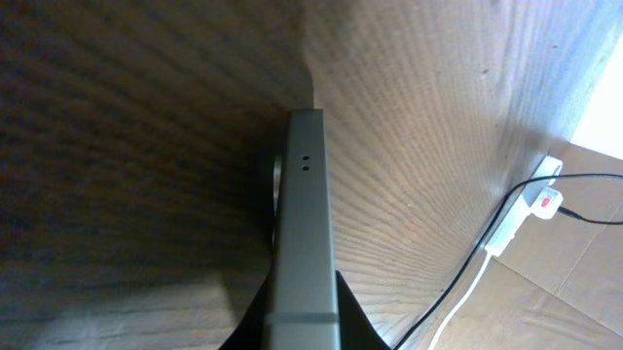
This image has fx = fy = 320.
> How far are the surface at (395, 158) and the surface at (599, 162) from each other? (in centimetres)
Around 106.8 centimetres
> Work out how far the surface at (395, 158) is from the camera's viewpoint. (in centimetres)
Around 13.0 centimetres
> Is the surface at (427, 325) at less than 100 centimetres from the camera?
Yep
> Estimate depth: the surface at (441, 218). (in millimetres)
Around 240 millimetres
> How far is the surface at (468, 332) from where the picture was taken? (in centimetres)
Around 91.2 centimetres
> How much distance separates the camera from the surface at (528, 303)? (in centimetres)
Around 86.3 centimetres
